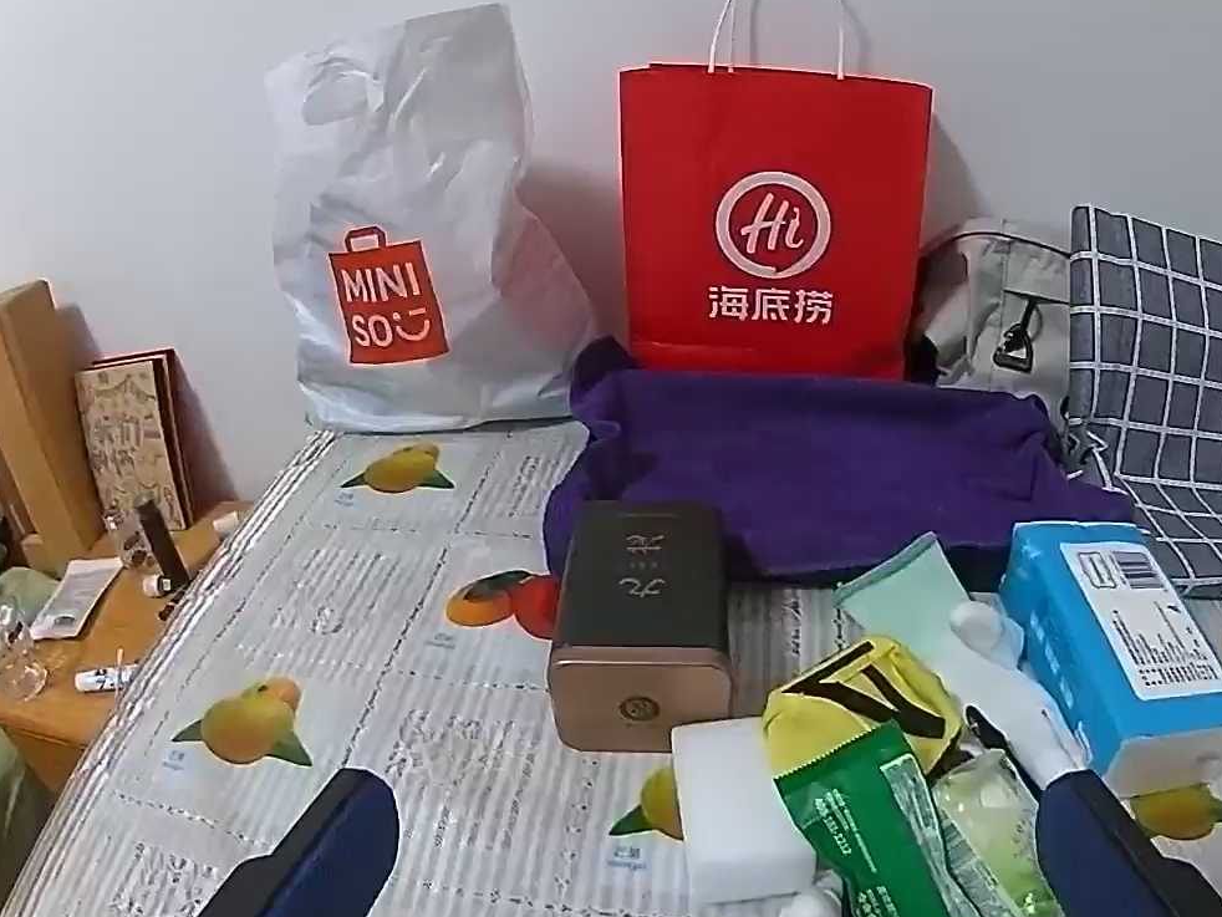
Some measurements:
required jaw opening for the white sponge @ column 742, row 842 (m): 0.042
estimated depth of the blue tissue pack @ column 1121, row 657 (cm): 33.6
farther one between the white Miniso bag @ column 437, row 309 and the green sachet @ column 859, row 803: white Miniso bag
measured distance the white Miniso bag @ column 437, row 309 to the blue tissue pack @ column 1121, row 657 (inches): 18.7
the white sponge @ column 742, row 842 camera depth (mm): 285
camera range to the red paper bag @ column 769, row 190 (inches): 20.3
